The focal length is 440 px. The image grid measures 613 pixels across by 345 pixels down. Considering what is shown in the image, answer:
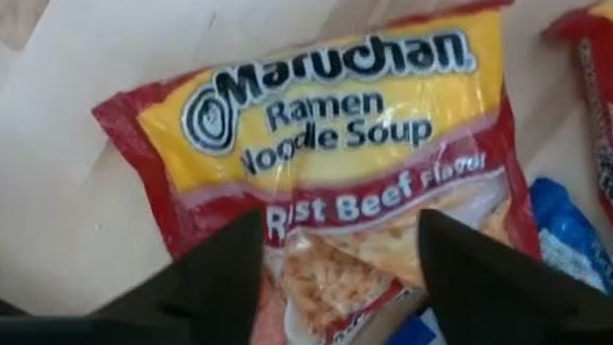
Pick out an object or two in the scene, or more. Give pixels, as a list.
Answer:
- red-and-yellow Maruchan Roast Beef packet (352, 136)

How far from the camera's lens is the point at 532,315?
0.207 ft

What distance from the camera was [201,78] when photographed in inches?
5.24

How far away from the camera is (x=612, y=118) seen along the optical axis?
0.157 m

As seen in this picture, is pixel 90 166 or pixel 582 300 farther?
pixel 90 166

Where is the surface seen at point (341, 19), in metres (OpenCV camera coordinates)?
(0.015, -0.066, 0.188)

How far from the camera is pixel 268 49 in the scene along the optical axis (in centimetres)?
18.5

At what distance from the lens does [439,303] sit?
3.69 inches

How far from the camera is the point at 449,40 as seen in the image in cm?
14.0

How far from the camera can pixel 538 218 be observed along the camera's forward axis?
0.606 ft

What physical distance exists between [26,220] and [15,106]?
0.162ft

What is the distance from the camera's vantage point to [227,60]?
0.600 feet

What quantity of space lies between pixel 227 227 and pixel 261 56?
11.0cm

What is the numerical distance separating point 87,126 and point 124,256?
6.0cm

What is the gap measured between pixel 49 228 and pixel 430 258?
0.168 meters

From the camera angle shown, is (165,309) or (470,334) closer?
(165,309)

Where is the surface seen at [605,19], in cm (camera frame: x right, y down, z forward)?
(10.1, -5.2, 14.6)

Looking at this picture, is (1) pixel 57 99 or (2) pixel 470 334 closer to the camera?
(2) pixel 470 334
